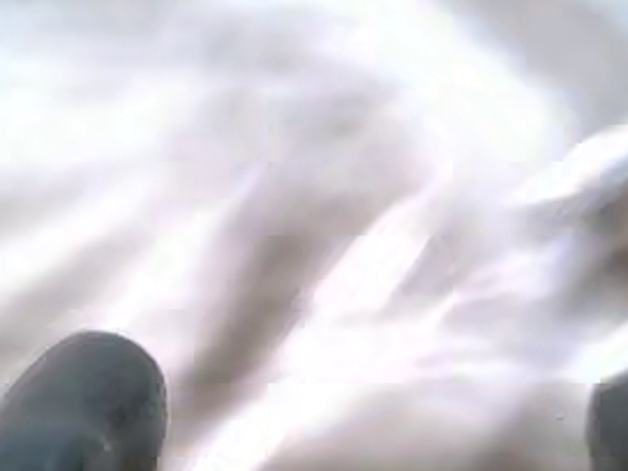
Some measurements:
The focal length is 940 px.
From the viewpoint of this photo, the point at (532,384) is 25 cm away.
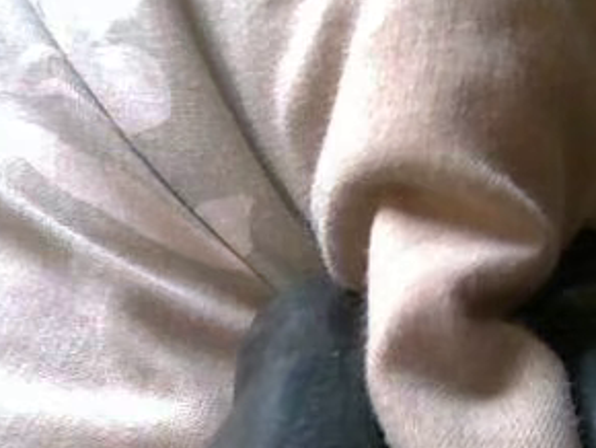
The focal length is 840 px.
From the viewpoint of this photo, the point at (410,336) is 6 cm away.
